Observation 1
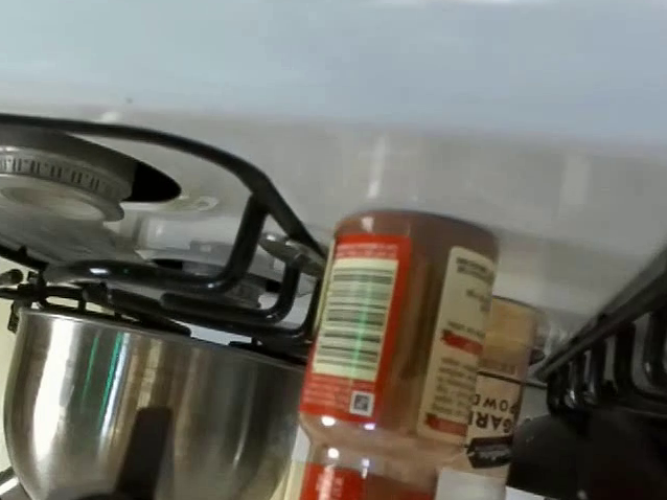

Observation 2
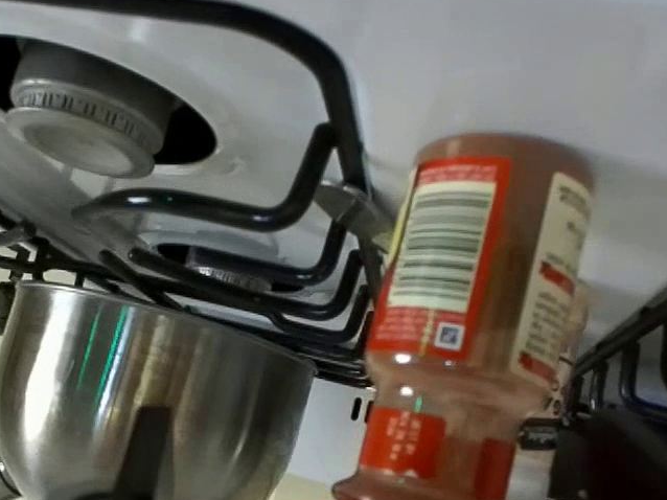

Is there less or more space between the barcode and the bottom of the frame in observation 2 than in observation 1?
more
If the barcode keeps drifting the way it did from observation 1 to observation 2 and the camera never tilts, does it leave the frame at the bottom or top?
top
